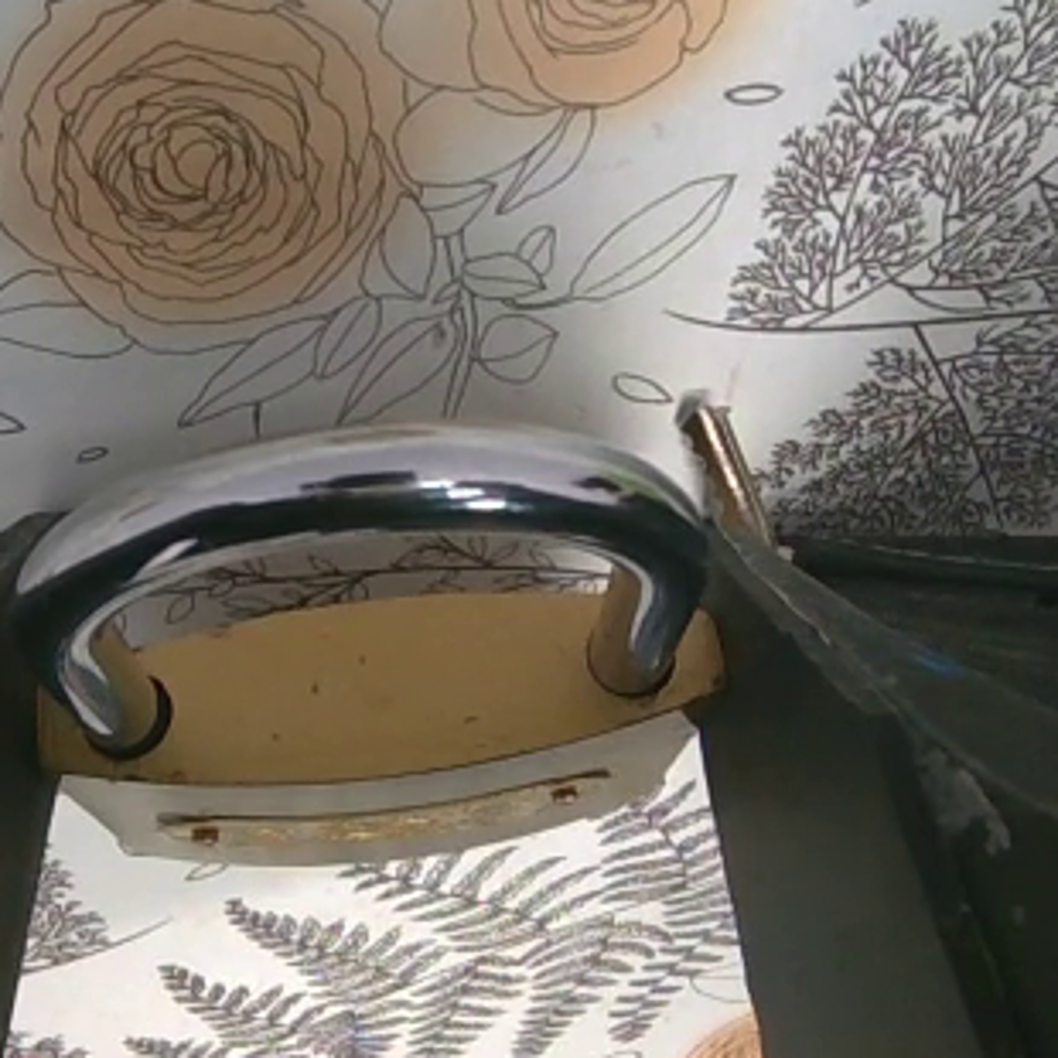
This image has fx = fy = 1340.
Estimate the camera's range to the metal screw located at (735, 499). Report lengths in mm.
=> 166mm
